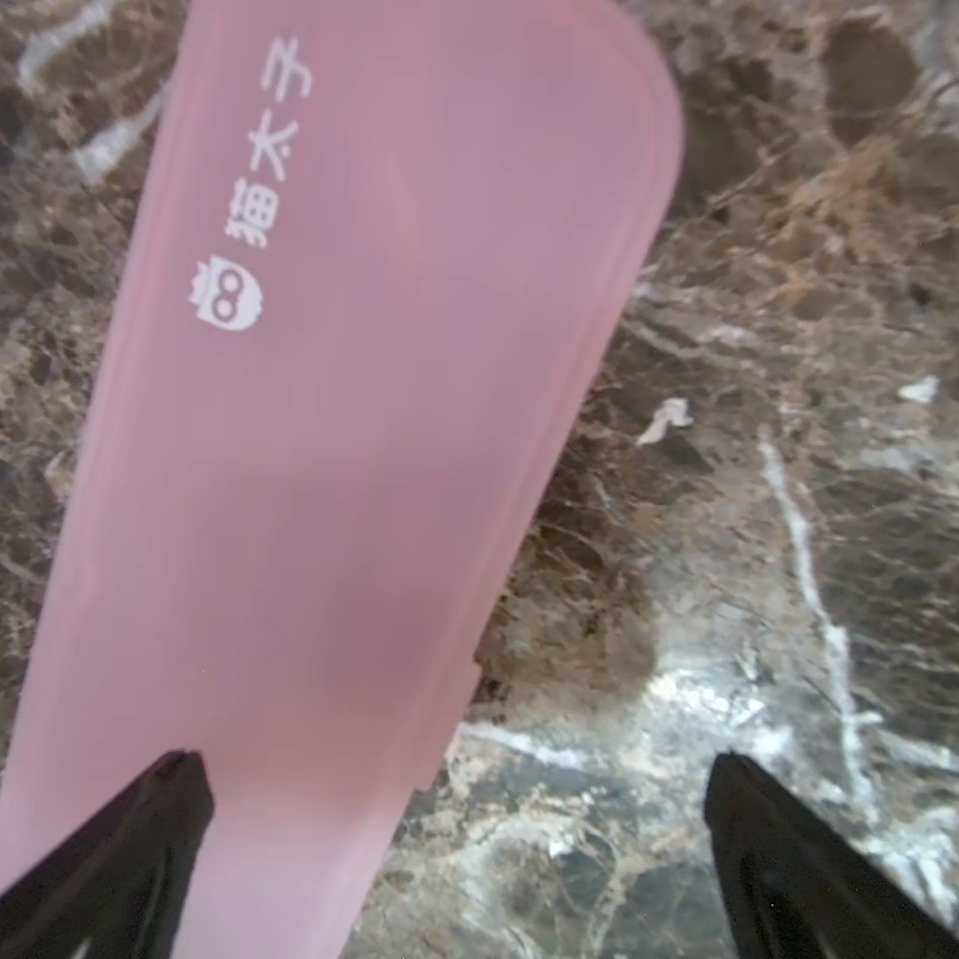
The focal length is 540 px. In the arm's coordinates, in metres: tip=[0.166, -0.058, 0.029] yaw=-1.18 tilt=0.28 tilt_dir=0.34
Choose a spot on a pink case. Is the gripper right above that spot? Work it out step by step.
Pink case: at (467, 281)
Going straight down, the gripper lands at: (452, 732)
Gap right in the image: about 0.003 m
Gap up in the image: about 0.080 m
Image right, in the arm's axes = (cos(yaw), sin(yaw)) = (cos(-1.18), sin(-1.18)) = (0.381, -0.925)
Image up, in the arm's axes = (-sin(yaw), cos(yaw)) = (0.925, 0.381)
Move = gap right * image right + gap up * image up = 0.003 * (0.381, -0.925) + 0.080 * (0.925, 0.381) = (0.075, 0.028) m
Target = tip + move = (0.166, -0.058) + (0.075, 0.028) = (0.241, -0.030) m
Distance to move = sqrt(0.075^2 + 0.028^2) = 0.080 m
Lined up (within 0.02 m)? 0.080 >= 0.02, so no
